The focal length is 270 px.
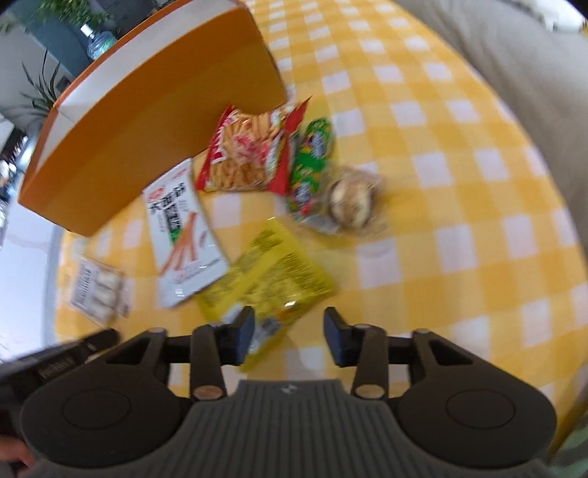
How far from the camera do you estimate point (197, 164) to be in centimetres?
24.5

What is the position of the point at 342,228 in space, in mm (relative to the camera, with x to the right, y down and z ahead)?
(32, -12, 169)

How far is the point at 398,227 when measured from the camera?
171 mm

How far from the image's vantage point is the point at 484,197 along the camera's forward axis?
0.158 meters

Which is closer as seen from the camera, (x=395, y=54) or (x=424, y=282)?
(x=424, y=282)

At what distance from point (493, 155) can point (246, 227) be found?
0.671 feet

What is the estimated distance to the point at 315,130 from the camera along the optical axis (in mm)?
192

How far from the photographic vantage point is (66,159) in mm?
172

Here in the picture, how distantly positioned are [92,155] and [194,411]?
9.38 inches

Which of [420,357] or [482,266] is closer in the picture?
[420,357]

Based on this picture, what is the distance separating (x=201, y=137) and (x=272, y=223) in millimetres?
118

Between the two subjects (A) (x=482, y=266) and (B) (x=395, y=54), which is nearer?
(A) (x=482, y=266)

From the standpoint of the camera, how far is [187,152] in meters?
0.239

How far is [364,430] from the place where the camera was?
0.143 feet

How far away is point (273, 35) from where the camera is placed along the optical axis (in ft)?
0.982

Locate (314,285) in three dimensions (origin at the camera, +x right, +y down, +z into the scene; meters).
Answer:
(0.014, 0.023, 0.167)

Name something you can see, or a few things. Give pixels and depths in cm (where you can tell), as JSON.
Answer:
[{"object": "clear-wrapped round bun", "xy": [349, 199]}, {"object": "yellow packet", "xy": [272, 279], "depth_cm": 17.6}, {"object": "red bag", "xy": [250, 151], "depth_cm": 18.0}, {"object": "beige sofa", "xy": [515, 74]}, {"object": "green packet", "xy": [312, 162], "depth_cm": 18.4}]

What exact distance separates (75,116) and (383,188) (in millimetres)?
444
